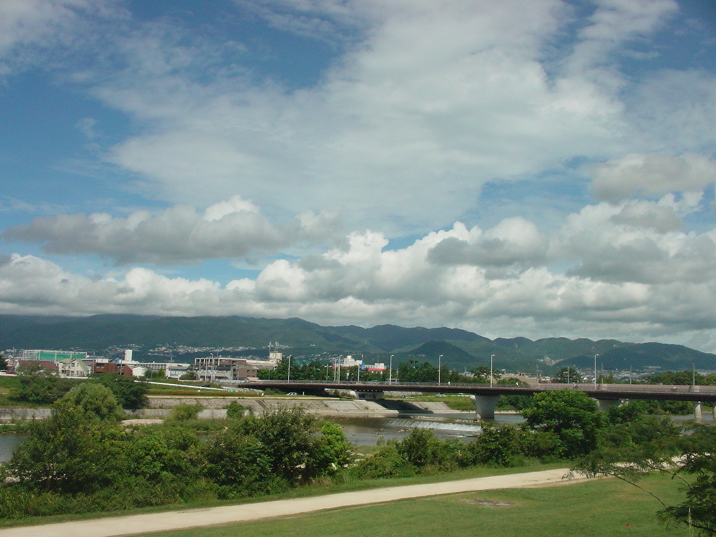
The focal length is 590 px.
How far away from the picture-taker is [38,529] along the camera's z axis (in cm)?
2149

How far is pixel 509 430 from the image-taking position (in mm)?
44738

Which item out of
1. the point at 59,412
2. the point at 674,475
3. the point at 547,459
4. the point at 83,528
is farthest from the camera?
the point at 547,459

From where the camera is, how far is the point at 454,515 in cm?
2346

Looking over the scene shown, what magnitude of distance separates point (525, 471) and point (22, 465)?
99.4ft

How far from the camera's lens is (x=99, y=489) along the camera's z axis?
85.2ft

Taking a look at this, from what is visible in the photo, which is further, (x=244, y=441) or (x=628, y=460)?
(x=244, y=441)

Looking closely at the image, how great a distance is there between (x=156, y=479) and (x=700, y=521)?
22.8 m

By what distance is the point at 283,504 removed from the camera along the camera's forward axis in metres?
27.1

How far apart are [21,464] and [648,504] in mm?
27593

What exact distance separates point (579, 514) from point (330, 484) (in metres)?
13.4

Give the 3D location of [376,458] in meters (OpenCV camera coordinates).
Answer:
(1.17, 12.13, 37.68)

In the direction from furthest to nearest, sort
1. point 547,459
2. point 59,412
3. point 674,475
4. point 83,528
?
point 547,459 > point 59,412 > point 83,528 > point 674,475

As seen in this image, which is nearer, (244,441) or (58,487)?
(58,487)

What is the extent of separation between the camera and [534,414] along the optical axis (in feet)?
160

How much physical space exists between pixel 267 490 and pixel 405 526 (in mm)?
11049

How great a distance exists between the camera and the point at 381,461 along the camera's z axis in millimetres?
37401

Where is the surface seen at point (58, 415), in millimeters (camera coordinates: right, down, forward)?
(-13381, 6591, 26459)

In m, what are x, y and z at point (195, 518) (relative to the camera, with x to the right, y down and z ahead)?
(-6.48, 10.00, 23.61)

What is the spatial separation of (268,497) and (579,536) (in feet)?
49.9

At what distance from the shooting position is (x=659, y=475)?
36.0 metres

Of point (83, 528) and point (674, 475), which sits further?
point (83, 528)

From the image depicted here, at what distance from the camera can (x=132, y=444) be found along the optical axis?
94.3ft
